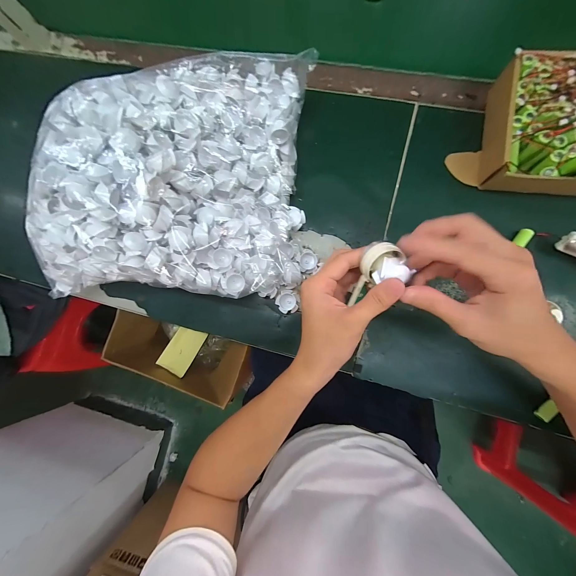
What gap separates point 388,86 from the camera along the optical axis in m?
0.358

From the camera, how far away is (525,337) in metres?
0.192

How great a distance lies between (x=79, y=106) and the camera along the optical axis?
0.266 metres

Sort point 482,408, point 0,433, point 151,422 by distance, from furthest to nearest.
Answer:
point 151,422
point 0,433
point 482,408

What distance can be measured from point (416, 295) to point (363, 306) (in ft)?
0.151

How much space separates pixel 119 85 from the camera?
28.4 centimetres

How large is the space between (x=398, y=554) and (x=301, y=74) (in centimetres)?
53.1

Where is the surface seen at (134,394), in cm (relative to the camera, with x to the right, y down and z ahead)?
(-72.8, 50.6, 117.6)

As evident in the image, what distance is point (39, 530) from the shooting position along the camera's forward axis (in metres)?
0.577

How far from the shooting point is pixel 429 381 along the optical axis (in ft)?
1.109

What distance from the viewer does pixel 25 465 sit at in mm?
703

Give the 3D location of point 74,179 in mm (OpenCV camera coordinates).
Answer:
(-230, -116, 266)

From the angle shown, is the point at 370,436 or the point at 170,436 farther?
the point at 170,436

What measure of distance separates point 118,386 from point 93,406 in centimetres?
12.1

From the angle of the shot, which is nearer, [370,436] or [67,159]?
[67,159]

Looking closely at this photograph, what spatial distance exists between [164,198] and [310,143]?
0.224 m

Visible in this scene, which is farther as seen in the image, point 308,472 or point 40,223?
point 308,472

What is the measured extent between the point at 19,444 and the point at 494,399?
1217 millimetres

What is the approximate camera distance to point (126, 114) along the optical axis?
0.873 ft

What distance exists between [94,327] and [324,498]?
4.766 ft

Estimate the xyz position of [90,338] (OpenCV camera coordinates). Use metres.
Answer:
(-1.038, 0.265, 1.301)

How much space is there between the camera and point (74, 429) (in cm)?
88.8

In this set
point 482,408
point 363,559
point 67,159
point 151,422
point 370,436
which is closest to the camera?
point 363,559
